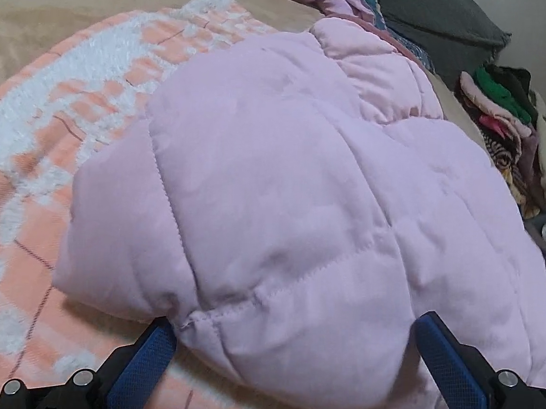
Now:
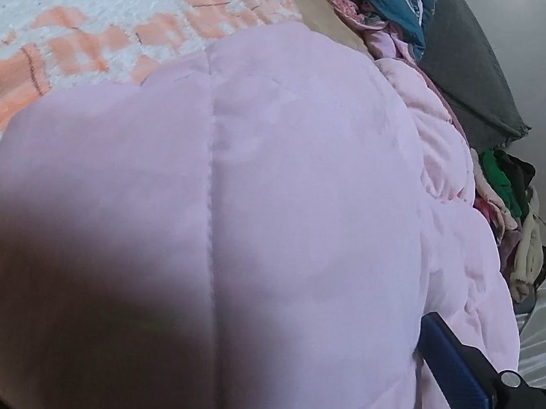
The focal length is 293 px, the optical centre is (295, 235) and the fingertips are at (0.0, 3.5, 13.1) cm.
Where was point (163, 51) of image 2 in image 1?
[150, 84]
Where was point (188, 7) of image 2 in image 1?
[154, 47]
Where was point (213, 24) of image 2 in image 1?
[179, 52]
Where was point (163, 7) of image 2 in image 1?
[136, 54]
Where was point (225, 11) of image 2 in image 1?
[184, 37]
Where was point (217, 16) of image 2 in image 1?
[180, 44]
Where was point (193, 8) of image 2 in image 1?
[158, 45]
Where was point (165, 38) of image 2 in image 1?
[148, 75]
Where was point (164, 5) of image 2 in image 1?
[136, 52]
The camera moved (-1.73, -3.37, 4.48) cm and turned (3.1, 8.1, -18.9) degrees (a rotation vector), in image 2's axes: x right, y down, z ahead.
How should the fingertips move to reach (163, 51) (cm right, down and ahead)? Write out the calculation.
Match in image 1: (150, 84)
Lens distortion: too large to triangulate
Estimated depth ≈ 14.1 cm
Right of the camera ≈ -8.2 cm
Down from the camera ≈ -11.5 cm
From the fingertips = (right, down, depth) − fingertips = (-8.2, -11.5, 14.1) − (0.0, 3.5, 13.1) = (-8.2, -15.0, 1.0) cm
Between the fingers? no
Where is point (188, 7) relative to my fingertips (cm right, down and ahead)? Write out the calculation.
Match in image 1: (154, 47)
Lens distortion: too large to triangulate
Estimated depth ≈ 16.6 cm
Right of the camera ≈ -8.5 cm
Down from the camera ≈ -17.9 cm
From the fingertips = (right, down, depth) − fingertips = (-8.5, -17.9, 16.6) − (0.0, 3.5, 13.1) = (-8.5, -21.4, 3.5) cm
Between the fingers? no
